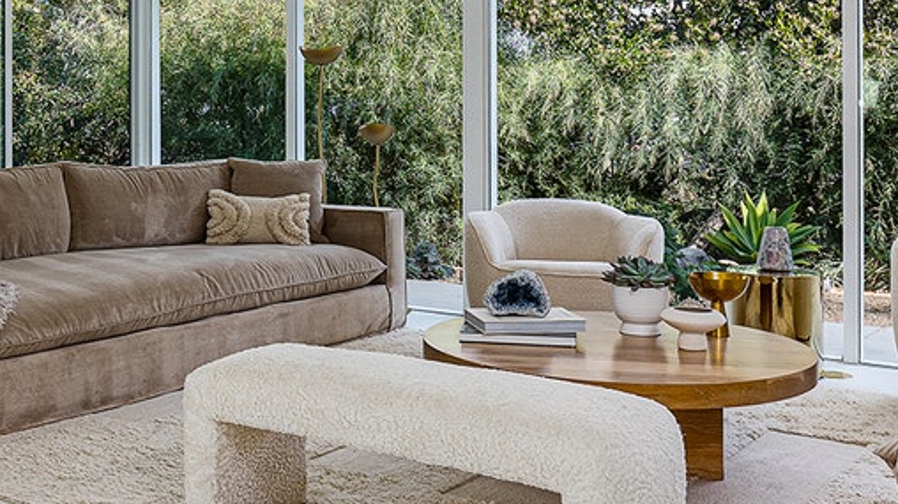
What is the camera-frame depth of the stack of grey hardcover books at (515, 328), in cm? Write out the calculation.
Edges: (461, 325), (584, 328)
True size across the view ≈ 37.5 cm
Size in the image = √((584 − 461)² + (328 − 325)²) = 123 px
Focal length ≈ 1140 px
Depth = focal length × true size / size in the image = 1140 × 37.5 / 123 = 347.6 cm
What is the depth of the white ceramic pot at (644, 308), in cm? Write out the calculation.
Edges: (612, 302), (669, 302)
True size across the view ≈ 17.7 cm
Size in the image = 669 − 612 = 57 px
Depth = focal length × true size / size in the image = 1140 × 17.7 / 57 = 354.0 cm
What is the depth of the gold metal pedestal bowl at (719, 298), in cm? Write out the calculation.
Edges: (721, 269), (721, 338)
True size across the view ≈ 22.2 cm
Size in the image = 338 − 269 = 69 px
Depth = focal length × true size / size in the image = 1140 × 22.2 / 69 = 366.8 cm
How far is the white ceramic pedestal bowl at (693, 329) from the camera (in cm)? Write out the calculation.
Edges: (662, 320), (725, 320)
True size across the view ≈ 18.5 cm
Size in the image = 725 − 662 = 63 px
Depth = focal length × true size / size in the image = 1140 × 18.5 / 63 = 334.8 cm
